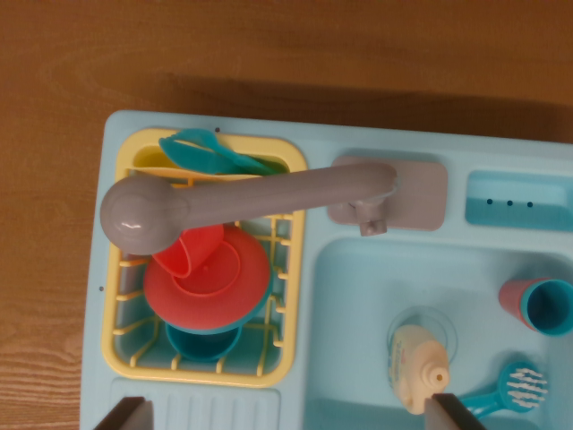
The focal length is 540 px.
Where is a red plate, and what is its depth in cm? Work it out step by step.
Position in the image: (208, 300)
Edge pixels: (153, 309), (267, 258)
Apparent size = sqrt((267 - 153)^2 + (309 - 258)^2) = 125 px
Real size: about 9.4 cm
Depth = focal length * real size / apparent size = 540 * 9.4 / 125 = 40.6 cm
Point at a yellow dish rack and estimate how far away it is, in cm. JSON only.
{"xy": [136, 347], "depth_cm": 42.6}
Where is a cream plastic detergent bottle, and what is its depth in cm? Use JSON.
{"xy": [418, 366], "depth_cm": 38.6}
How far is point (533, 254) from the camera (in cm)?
46.0
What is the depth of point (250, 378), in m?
0.403
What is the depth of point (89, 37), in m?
0.526
